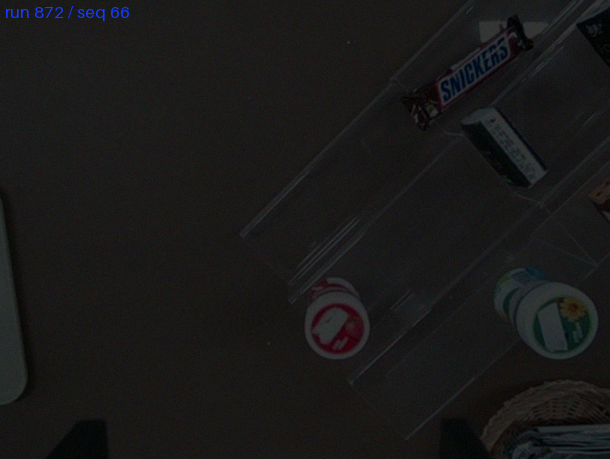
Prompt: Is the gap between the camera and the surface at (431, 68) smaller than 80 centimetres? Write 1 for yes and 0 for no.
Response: 1

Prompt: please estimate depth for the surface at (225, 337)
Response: approx. 64.9 centimetres

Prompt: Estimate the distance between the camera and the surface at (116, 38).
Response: approx. 60.7 centimetres

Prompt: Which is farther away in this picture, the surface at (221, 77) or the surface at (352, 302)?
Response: the surface at (221, 77)

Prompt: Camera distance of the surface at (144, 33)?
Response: approx. 60.6 centimetres

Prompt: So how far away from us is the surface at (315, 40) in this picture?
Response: approx. 60.3 centimetres

